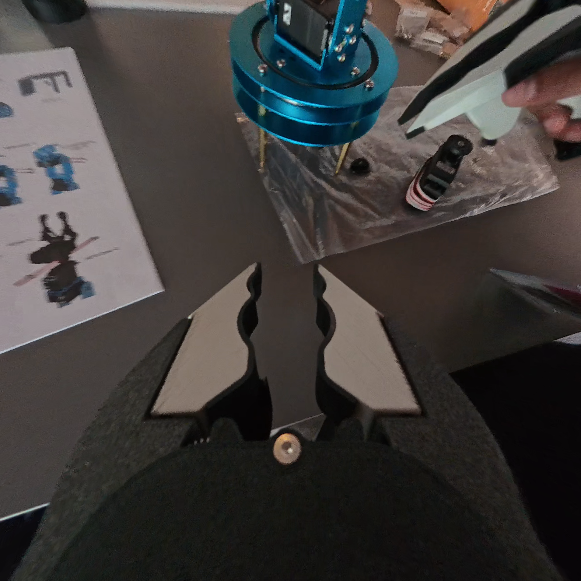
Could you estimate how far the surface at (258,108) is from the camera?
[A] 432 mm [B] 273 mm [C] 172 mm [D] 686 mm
C
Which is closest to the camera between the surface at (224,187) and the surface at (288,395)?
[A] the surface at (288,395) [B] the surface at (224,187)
A
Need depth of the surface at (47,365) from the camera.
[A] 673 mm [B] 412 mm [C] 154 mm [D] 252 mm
C
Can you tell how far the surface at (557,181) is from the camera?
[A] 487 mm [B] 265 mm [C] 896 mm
B
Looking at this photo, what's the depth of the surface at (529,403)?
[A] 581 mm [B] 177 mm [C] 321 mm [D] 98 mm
B
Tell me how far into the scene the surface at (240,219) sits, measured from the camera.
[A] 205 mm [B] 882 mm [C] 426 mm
A
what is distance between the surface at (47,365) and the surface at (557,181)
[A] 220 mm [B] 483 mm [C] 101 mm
B
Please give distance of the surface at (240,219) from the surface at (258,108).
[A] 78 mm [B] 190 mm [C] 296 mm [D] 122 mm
A
